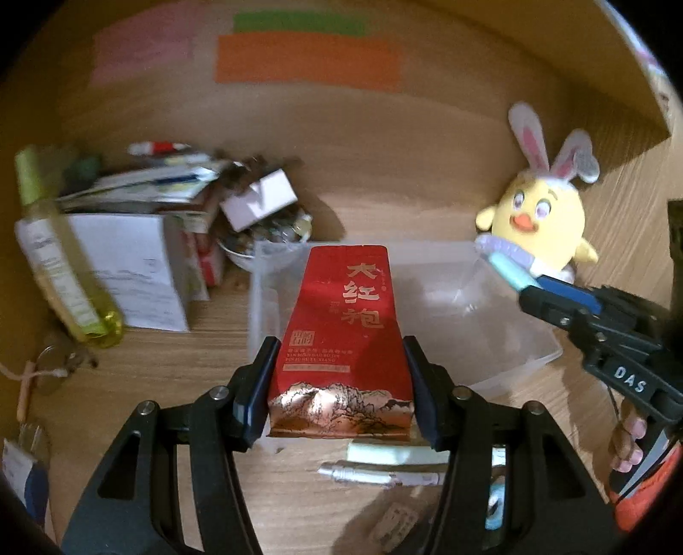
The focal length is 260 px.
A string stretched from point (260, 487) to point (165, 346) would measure 16 centimeters.
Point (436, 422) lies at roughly 7 centimeters from the camera.
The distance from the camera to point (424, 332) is 27 centimeters.
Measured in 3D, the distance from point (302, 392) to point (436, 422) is 5 centimeters.
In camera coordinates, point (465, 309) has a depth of 30 centimeters.
